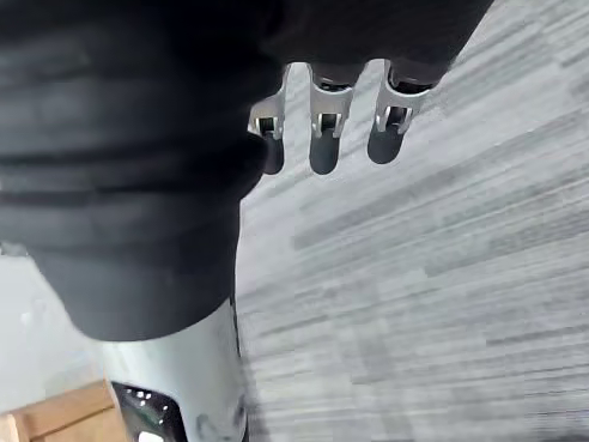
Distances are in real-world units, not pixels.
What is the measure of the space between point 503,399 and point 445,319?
5.62 inches

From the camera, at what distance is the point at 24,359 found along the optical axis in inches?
39.71

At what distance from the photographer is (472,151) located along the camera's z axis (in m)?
0.592

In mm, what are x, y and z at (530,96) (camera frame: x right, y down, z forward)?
(345, -182, 548)

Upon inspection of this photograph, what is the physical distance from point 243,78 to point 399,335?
26.92 inches

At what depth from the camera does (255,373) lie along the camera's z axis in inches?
34.41

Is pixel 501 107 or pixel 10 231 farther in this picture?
pixel 501 107

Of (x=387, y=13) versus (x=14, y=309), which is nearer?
(x=387, y=13)

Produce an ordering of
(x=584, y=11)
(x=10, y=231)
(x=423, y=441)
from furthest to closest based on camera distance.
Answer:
(x=423, y=441) > (x=584, y=11) > (x=10, y=231)

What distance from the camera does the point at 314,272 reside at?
30.26 inches

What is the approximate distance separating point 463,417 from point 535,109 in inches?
19.62

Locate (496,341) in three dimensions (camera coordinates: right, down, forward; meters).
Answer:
(0.317, 0.190, 0.578)

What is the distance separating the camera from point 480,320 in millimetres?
590

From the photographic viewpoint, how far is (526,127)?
1.812ft

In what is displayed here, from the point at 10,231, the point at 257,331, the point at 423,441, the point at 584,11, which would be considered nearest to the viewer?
the point at 10,231

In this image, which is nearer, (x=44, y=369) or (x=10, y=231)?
(x=10, y=231)

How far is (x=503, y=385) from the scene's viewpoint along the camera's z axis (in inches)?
22.60

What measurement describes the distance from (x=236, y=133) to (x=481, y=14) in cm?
6.6

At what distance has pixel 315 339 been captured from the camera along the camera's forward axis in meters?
0.772

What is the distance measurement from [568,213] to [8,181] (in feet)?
2.093

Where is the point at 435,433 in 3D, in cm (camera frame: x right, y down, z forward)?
(24.5, 37.0, 63.4)

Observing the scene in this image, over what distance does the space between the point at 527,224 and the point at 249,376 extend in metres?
0.681

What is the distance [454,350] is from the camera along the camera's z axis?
61.3 centimetres
